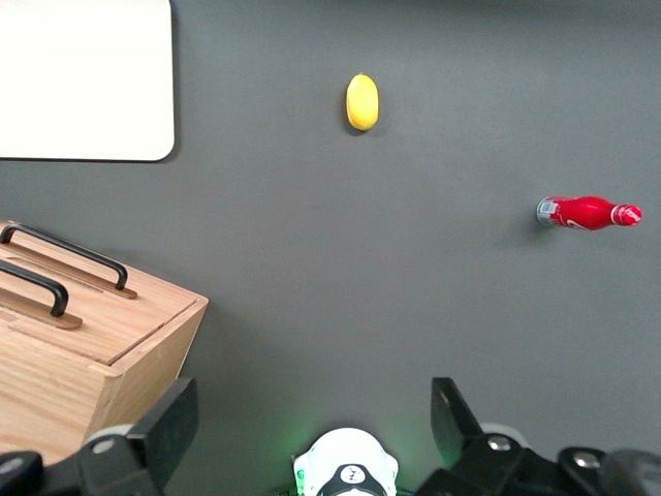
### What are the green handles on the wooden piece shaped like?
The handles are black rather than green, and they are shaped like curved bars.

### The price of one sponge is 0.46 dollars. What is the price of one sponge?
0.46 dollars

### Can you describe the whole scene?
Several objects rest on a plain grey surface, including a wooden box-like piece with black handles, a white panel with rounded corners, a yellow fruit-like item and a red bottle. Dark gripper parts and a white rounded device show along the bottom edge.

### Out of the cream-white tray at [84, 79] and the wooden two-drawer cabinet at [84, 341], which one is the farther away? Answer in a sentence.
Of the cream-white tray at [84, 79] and the wooden two-drawer cabinet at [84, 341], the more distant from the viewpoint is the cream-white tray.

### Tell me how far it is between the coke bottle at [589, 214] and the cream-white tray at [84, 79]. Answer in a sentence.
Between the coke bottle at [589, 214] and the cream-white tray at [84, 79], the distance is 778 mm.

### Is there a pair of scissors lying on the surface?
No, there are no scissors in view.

